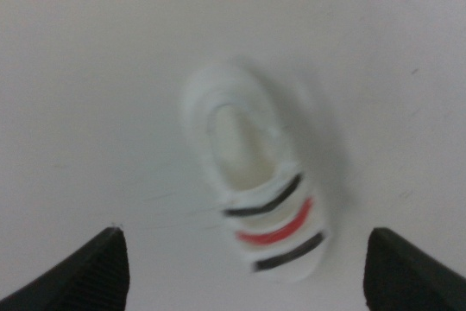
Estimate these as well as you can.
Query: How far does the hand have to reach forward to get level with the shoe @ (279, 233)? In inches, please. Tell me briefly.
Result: Still 3.3 in.
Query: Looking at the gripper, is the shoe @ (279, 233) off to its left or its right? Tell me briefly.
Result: Right, that's it.
